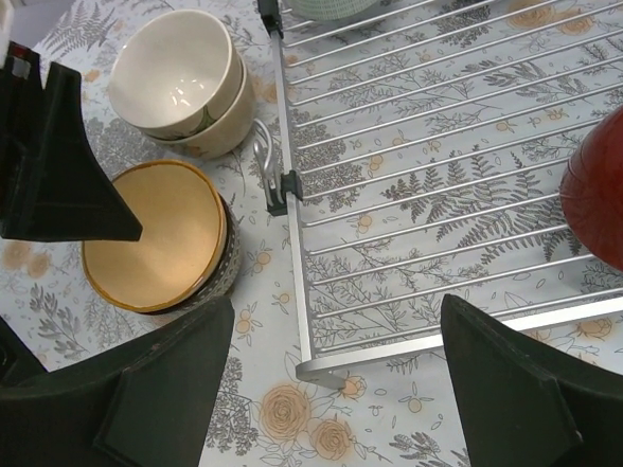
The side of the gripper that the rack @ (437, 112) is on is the right.
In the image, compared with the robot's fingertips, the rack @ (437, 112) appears higher.
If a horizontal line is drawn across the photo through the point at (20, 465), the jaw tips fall above it.
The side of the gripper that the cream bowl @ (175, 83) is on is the left.
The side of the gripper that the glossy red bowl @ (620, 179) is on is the right.
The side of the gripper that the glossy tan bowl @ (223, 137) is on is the left.
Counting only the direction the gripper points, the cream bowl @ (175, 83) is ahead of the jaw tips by 11.9 inches.
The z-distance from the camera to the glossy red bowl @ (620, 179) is 8.4 inches.
